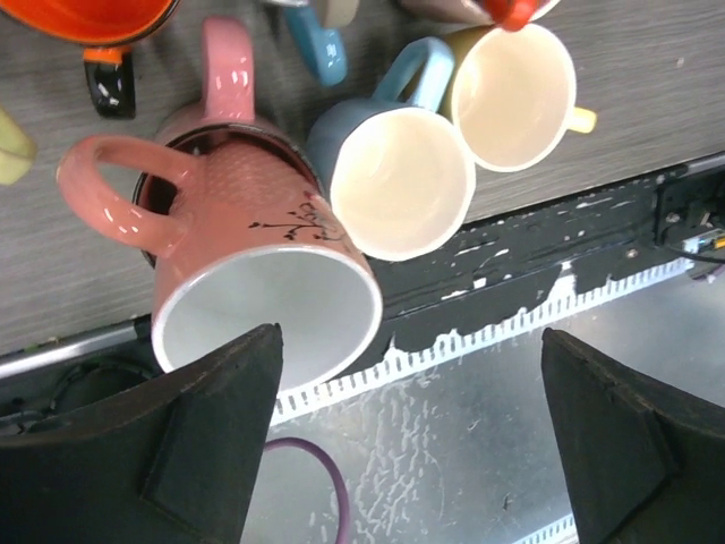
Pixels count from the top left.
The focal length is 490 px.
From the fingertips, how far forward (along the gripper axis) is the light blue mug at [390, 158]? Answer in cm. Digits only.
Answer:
15.1
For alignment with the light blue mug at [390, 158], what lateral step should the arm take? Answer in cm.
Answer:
left 1.4
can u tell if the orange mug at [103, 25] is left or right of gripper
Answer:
left
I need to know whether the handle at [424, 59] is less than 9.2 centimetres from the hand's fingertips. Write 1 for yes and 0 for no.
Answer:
0
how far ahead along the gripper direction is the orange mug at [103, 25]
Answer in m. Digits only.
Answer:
0.134
